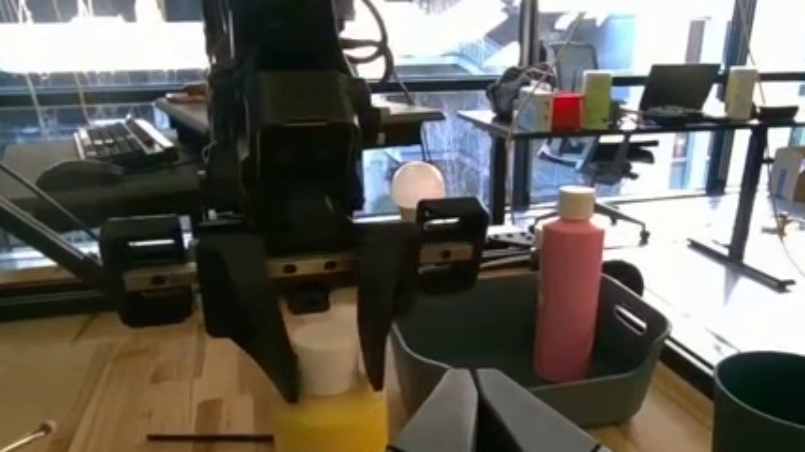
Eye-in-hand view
Input: From the camera's view, can you rule out the pink bottle seen at column 573, row 237 being to the right of the tall yellow squeeze bottle seen at column 331, row 428?
Output: no
Input: Using pixel coordinates with the origin at the top-left corner, does the tall yellow squeeze bottle seen at column 331, row 428 have a smaller x value than the pink bottle seen at column 573, row 237?
Output: yes
Input: Cutting a taut straight cable from the camera to each object, which object, the tall yellow squeeze bottle seen at column 331, row 428 or the pink bottle seen at column 573, row 237, gets the longer cable?
Output: the pink bottle
